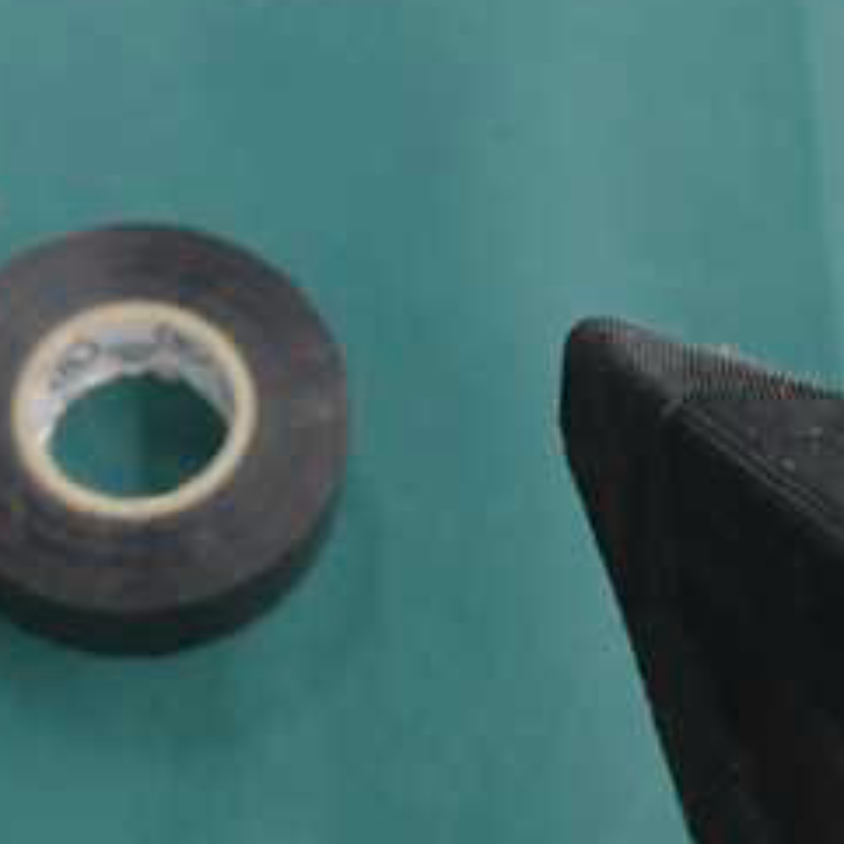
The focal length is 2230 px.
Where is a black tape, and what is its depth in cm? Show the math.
Pixel: (173, 569)
Edge pixels: (131, 229), (131, 653)
Size in the image = 653 − 229 = 424 px
True size ≈ 6.7 cm
Depth = focal length × true size / size in the image = 2230 × 6.7 / 424 = 35.2 cm
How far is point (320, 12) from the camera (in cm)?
39.8
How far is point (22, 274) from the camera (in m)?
0.351
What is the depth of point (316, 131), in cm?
38.6
